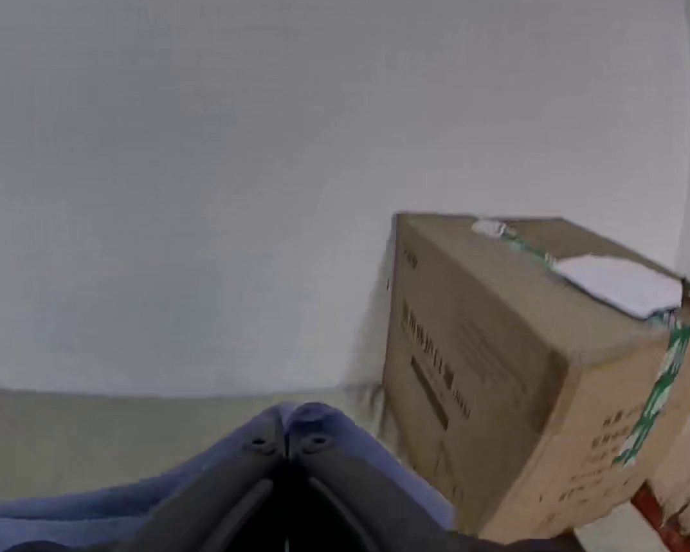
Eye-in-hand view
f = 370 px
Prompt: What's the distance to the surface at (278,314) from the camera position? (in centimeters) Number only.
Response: 92.3

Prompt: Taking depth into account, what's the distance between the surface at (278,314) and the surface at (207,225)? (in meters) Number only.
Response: 0.293

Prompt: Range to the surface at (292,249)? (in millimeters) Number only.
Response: 867

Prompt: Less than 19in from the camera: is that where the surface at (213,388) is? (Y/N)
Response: N

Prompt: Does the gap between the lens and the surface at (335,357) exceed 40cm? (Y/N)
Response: Y

